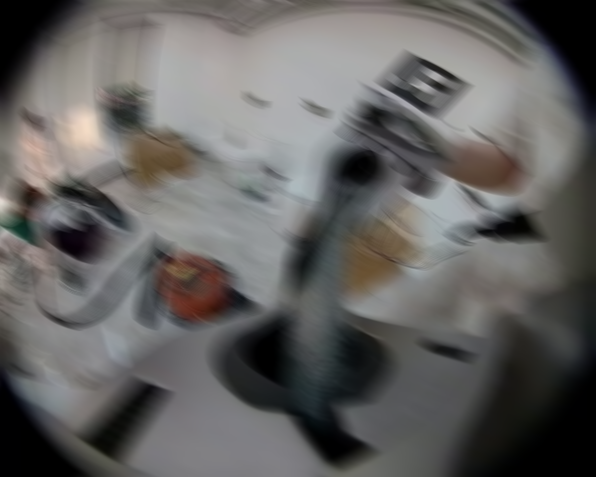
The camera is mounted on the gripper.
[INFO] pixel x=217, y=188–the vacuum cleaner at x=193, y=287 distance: 4.9 ft.
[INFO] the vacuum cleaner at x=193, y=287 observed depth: 1.3 ft.
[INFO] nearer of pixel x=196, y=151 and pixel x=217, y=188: Pixel x=217, y=188.
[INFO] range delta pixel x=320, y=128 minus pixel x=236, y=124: -2.3 ft.
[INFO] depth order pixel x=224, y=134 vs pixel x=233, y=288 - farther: Pixel x=224, y=134.
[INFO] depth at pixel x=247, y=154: 4.5 ft.
